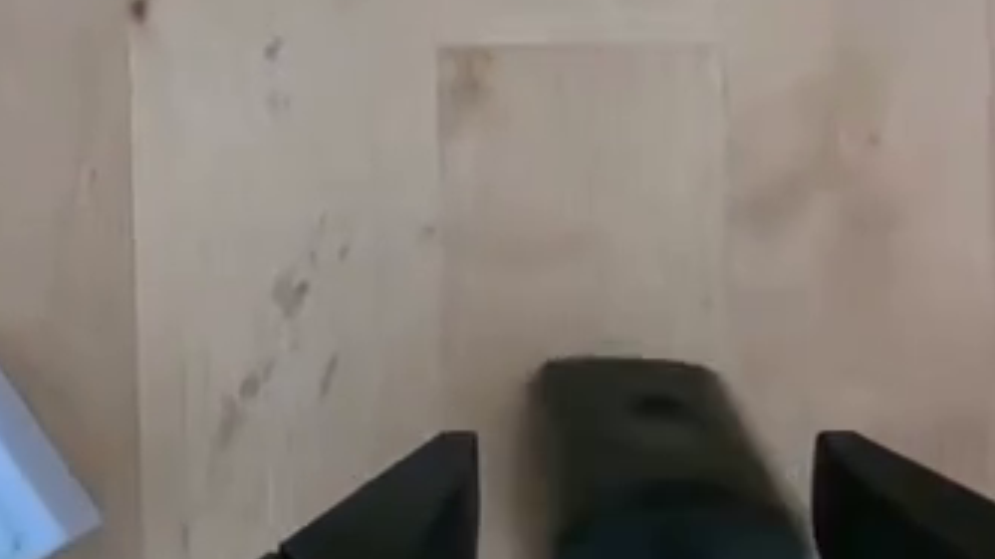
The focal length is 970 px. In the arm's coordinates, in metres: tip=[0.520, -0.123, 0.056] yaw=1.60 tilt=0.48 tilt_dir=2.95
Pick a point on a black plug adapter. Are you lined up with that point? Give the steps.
Black plug adapter: pixel (658, 536)
Going straight down, the gripper lands at: (647, 466)
Gap right in the image ≈ -0.001 m
Gap up in the image ≈ -0.007 m
Image right, in the arm's axes = (cos(yaw), sin(yaw)) = (cos(1.60), sin(1.60)) = (-0.029, 1.000)
Image up, in the arm's axes = (-sin(yaw), cos(yaw)) = (-1.000, -0.029)
Move = gap right × image right + gap up × image up = -0.001 × (-0.029, 1.000) + (-0.007) × (-1.000, -0.029) = (0.007, -0.001) m
Goal = tip + move = (0.520, -0.123) + (0.007, -0.001) = (0.527, -0.124) m
Length of the move = √(0.007² + (-0.001)²) = 0.007 m
Lined up (within 0.02 m)? 0.007 < 0.02, so yes
